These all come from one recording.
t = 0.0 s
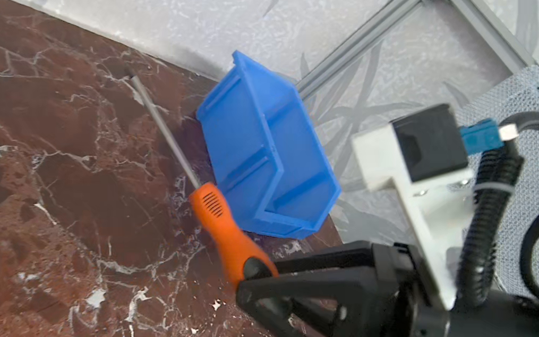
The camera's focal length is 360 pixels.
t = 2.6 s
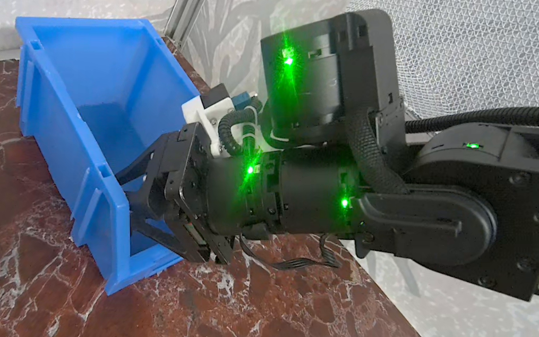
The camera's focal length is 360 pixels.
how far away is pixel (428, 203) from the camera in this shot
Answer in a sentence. By my estimate, pixel (428, 203) is 19.0 centimeters from the camera.
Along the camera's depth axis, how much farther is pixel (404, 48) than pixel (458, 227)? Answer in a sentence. Along the optical axis, pixel (404, 48) is offset behind pixel (458, 227) by 30.9 centimeters.
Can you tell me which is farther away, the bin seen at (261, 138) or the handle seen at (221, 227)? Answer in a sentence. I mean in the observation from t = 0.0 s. Comparing the handle seen at (221, 227) and the bin seen at (261, 138), the more distant object is the bin.
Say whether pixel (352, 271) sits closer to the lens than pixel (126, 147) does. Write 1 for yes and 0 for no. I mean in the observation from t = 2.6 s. 0
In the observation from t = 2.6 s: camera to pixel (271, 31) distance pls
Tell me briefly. Pixel (271, 31) is at a depth of 60.6 centimeters.
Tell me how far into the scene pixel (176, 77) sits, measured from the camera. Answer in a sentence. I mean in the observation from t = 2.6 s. From where the picture was taken, pixel (176, 77) is about 38.4 centimeters away.
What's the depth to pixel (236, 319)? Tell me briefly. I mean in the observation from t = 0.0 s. Pixel (236, 319) has a depth from the camera of 43.3 centimeters.
